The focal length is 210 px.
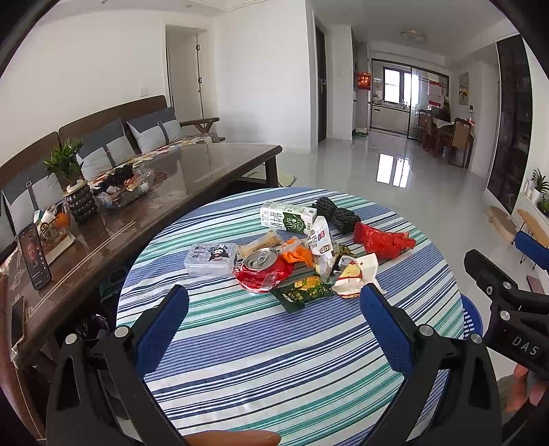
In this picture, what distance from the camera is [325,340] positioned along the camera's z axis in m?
0.25

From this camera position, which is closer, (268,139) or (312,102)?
(312,102)

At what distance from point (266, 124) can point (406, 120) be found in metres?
4.24

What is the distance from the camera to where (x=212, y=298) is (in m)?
0.32

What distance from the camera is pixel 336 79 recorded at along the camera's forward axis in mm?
2875

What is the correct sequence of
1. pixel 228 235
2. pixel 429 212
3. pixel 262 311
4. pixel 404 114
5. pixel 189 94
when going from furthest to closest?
pixel 404 114, pixel 189 94, pixel 429 212, pixel 228 235, pixel 262 311

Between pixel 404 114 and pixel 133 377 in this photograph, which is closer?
pixel 133 377

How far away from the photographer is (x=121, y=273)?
494mm

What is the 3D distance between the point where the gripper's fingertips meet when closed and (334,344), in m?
0.18

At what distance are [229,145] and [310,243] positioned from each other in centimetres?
94.7

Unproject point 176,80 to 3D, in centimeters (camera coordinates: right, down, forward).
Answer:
(-159.3, -241.0, 248.6)

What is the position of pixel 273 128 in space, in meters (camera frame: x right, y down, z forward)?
(-0.021, -1.346, 2.567)

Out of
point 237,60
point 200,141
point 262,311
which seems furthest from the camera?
point 237,60

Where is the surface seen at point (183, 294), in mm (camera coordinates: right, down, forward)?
(-49, 34, 100)

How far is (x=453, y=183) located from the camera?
2.07 metres

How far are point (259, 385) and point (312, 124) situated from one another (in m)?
2.76

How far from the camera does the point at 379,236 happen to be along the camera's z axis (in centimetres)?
35.6

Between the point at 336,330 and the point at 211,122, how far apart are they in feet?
7.00

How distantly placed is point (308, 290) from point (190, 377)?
21.1cm

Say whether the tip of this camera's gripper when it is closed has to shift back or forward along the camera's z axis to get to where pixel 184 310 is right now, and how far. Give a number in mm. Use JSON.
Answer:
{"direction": "back", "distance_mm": 31}

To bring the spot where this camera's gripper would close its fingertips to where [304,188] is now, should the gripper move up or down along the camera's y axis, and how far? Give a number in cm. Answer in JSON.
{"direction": "up", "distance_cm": 16.3}

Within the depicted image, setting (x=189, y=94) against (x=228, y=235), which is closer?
(x=228, y=235)

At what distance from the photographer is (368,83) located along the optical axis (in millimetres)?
3375

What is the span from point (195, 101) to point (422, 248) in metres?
3.43

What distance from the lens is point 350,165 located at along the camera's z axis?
2355mm

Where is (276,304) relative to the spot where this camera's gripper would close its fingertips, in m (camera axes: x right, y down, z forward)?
(0.002, 0.077, 0.174)

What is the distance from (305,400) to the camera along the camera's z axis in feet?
0.59
